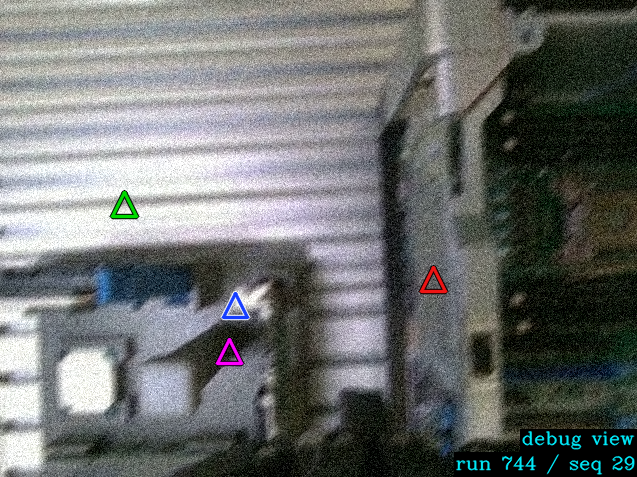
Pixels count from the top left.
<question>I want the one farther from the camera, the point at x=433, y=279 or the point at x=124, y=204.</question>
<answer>The point at x=124, y=204.</answer>
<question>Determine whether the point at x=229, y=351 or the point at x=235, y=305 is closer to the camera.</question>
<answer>The point at x=235, y=305.</answer>
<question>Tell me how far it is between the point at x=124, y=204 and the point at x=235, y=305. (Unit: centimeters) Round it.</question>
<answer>About 18 cm.</answer>
